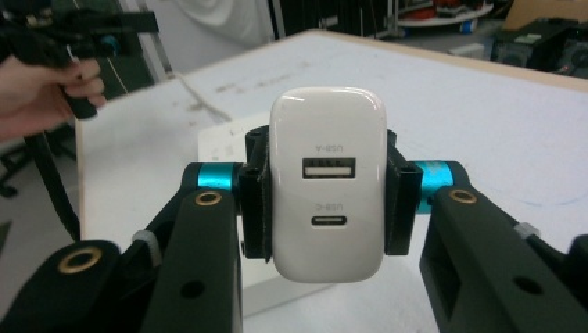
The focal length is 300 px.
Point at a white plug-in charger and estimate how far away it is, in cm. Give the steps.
Position in the image: (327, 121)
Opposite edges: (327, 88), (327, 282)
Size in pixels = 282 - 88 = 194 px
Physical size ≈ 5.8 cm
Depth = focal length · physical size / size in pixels = 300 · 5.8 / 194 = 9.0 cm
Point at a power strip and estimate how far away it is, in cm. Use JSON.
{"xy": [268, 290], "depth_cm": 18.1}
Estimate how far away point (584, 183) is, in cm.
22.9
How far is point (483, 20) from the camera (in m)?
2.650
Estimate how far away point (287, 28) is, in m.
1.810
